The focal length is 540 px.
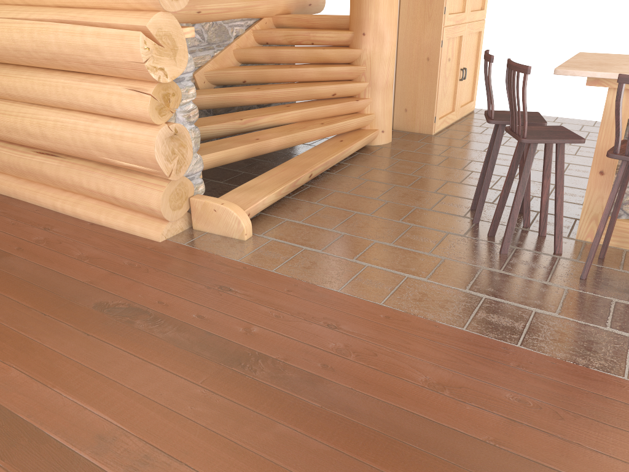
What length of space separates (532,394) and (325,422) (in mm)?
1009

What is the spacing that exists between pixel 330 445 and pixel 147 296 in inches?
65.4

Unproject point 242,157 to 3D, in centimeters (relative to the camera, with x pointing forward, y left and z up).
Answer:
(501, 66, 72)

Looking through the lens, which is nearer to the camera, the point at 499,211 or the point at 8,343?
the point at 8,343

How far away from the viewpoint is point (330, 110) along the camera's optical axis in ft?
20.1

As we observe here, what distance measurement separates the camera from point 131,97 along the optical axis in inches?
151

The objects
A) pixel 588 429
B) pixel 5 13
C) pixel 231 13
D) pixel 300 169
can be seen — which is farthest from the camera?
pixel 231 13

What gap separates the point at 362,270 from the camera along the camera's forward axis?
12.3 ft

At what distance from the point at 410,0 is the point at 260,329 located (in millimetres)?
5143

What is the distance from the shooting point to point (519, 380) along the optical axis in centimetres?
270

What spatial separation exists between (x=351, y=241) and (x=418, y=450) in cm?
206

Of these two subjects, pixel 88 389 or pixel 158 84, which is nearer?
pixel 88 389

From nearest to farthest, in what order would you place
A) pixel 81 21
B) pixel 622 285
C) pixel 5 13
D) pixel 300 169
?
pixel 622 285 → pixel 81 21 → pixel 5 13 → pixel 300 169

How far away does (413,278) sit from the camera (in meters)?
3.64

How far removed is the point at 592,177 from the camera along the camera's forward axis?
398 centimetres

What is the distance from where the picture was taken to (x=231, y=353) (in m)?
2.91

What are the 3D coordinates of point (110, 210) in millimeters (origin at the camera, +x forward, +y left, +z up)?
(4436, 1663, 208)

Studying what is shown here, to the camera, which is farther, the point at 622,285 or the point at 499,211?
the point at 499,211

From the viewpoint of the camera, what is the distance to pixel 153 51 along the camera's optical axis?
3643 millimetres

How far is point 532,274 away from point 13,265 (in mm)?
3590

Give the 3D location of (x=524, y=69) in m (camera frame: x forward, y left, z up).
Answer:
(3.42, -1.32, 1.04)

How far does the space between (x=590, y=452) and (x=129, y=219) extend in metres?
3.48

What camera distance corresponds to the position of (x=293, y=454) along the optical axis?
228cm
